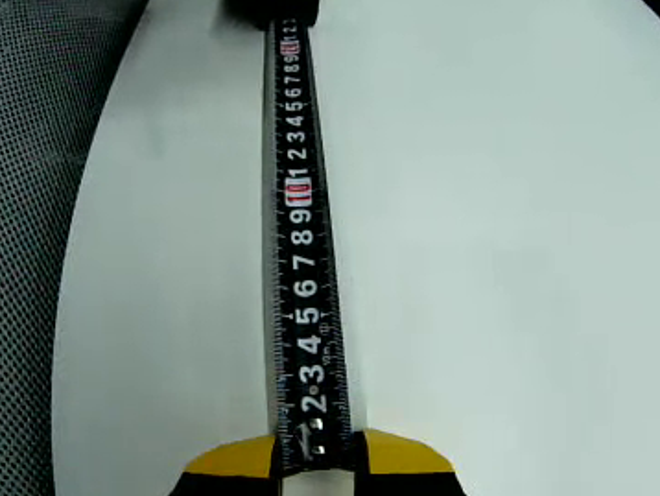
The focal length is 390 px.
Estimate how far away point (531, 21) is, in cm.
23.3
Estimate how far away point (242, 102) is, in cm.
19.5
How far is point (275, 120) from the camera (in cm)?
17.2
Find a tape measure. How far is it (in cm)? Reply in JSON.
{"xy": [312, 413], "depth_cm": 11.2}
